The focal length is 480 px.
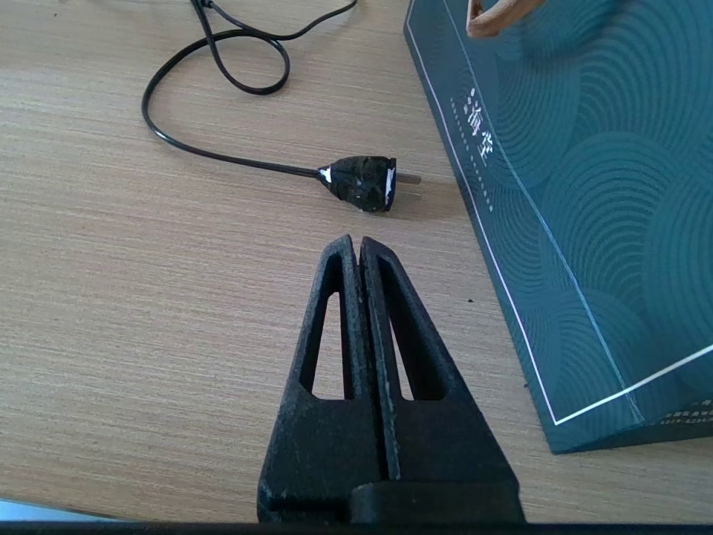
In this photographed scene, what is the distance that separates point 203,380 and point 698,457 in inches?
8.73

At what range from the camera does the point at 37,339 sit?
0.681ft

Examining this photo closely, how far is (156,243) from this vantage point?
241mm

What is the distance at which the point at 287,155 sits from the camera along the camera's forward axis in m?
0.28

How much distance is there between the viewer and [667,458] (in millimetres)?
220

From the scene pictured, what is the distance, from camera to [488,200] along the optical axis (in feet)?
0.82

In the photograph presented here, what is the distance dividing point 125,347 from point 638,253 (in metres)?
0.21

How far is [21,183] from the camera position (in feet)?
0.82

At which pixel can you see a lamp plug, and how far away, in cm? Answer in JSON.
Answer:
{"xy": [364, 183], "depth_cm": 25.2}

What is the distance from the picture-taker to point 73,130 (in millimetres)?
275

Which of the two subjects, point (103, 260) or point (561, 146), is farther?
point (103, 260)

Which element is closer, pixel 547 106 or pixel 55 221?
pixel 547 106

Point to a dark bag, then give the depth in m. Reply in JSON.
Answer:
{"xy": [620, 186], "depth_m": 0.163}

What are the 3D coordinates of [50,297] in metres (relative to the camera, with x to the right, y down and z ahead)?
(-0.148, 0.015, 0.218)

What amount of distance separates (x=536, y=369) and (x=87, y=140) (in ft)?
0.90

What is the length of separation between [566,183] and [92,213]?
22.9 cm

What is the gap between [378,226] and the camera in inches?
10.44

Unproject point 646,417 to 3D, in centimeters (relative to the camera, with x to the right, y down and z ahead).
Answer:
(9.5, 5.0, 16.5)

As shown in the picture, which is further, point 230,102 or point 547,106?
point 230,102
